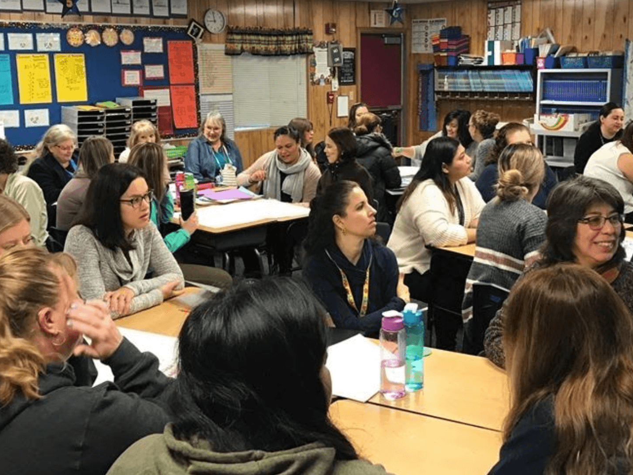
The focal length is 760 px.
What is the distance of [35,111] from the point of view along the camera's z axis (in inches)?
288

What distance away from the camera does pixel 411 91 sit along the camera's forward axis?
10.6 meters

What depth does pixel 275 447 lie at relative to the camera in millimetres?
1147

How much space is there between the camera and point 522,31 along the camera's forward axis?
362 inches

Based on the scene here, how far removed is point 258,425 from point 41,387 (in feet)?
2.13

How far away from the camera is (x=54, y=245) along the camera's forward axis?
194 inches

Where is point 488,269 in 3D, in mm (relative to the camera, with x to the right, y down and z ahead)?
(809, 151, 3554)

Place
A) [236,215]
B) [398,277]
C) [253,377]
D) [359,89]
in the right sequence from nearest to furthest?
[253,377]
[398,277]
[236,215]
[359,89]

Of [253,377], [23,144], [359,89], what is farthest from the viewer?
[359,89]

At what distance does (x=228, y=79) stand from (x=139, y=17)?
1.28m

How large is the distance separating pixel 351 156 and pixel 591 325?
13.3 ft

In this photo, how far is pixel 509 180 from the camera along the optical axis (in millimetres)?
3549

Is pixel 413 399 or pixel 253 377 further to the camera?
pixel 413 399

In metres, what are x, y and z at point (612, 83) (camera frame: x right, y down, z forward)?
(3.17, -1.65, 8.05)

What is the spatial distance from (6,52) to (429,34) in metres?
5.49

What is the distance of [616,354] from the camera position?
1.56 m

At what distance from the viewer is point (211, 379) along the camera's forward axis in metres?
1.18

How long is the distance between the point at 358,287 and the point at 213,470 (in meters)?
2.23

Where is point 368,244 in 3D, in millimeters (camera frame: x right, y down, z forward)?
(231, 31, 3355)

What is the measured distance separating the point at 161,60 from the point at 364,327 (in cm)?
578

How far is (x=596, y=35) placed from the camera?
852 centimetres

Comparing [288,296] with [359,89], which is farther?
[359,89]

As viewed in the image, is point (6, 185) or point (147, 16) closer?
point (6, 185)
